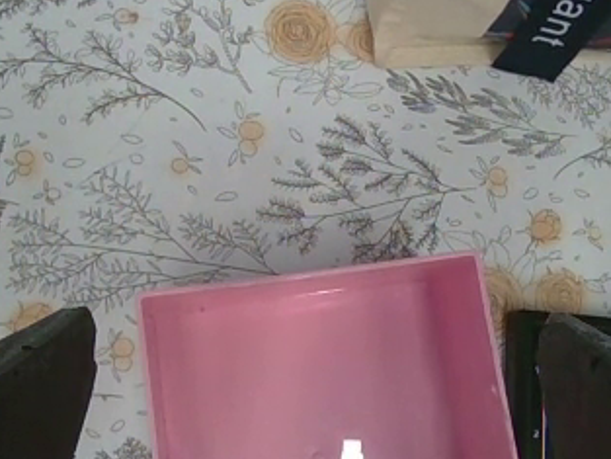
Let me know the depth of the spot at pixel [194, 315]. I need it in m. About 0.378 m
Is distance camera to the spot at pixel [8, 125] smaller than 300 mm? No
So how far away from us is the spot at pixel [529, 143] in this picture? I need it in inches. About 16.9 in
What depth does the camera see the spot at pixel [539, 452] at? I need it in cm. About 37.5 cm
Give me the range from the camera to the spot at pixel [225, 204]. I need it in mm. About 399 mm
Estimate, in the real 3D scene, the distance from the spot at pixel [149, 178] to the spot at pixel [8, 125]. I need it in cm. About 7.6 cm
